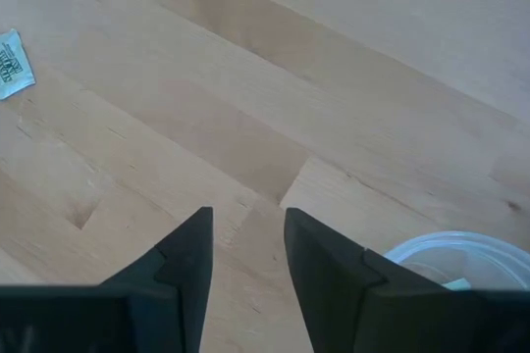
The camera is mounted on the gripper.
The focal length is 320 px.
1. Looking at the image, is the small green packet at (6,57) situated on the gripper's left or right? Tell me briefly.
To reach the small green packet at (6,57), the hand has to go left.
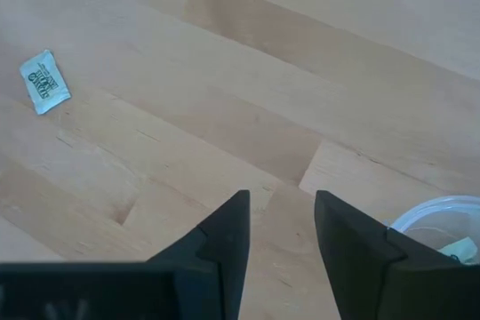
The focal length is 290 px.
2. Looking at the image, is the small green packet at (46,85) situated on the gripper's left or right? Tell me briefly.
To reach the small green packet at (46,85), the hand has to go left.
